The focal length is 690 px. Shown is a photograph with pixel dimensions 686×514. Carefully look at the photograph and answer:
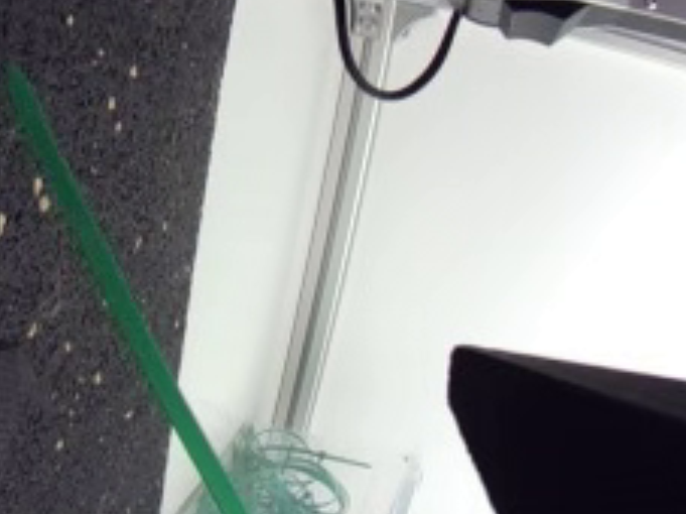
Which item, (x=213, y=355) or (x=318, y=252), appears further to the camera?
(x=318, y=252)

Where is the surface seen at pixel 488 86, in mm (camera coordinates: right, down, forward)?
(153, -173, 686)

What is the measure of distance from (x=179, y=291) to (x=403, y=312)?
45.1 centimetres

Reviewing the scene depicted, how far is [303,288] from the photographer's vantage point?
2.468ft

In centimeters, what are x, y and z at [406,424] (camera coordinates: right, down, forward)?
(8.1, 20.6, 82.7)

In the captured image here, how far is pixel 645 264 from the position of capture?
0.706 metres

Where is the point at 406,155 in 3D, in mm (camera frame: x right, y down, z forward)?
(69, -107, 727)

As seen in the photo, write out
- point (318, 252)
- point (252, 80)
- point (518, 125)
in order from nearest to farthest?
point (252, 80) → point (518, 125) → point (318, 252)

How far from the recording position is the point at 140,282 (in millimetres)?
311

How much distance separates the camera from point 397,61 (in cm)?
68.9

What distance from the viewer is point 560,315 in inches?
29.32

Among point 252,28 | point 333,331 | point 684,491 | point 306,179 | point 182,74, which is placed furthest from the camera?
point 333,331

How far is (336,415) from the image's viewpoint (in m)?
0.842

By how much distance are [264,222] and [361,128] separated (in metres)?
0.208

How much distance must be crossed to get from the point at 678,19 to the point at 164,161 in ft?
0.742

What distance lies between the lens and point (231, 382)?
1.868 feet

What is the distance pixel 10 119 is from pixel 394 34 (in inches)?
20.77

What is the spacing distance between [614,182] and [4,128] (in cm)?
63.9

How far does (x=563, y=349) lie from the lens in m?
0.755

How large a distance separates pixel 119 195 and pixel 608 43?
1.811 ft

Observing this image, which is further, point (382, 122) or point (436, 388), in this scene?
point (436, 388)

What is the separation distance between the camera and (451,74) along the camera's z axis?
690 mm

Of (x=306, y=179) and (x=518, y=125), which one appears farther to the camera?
(x=518, y=125)
